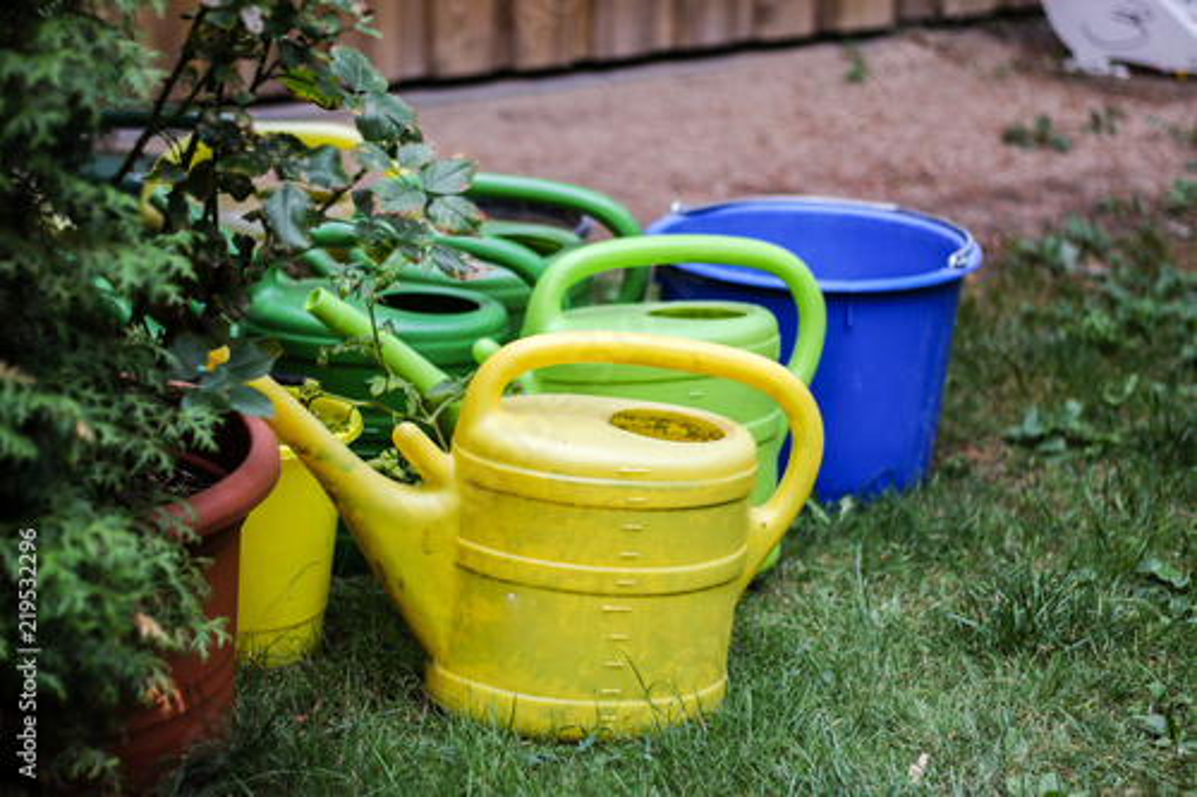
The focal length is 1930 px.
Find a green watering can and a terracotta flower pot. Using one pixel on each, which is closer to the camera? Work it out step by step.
Green watering can: pixel (647, 321), depth ≈ 204.7 cm
Terracotta flower pot: pixel (223, 573), depth ≈ 165.1 cm
Depths: 165.1 < 204.7
Closer to the camera: terracotta flower pot
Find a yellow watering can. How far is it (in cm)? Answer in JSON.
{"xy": [573, 534], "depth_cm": 174.3}
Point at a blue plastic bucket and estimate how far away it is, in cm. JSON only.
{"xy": [863, 326], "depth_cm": 225.7}
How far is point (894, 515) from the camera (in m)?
2.282
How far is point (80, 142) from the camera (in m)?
1.518
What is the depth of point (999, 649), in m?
1.984
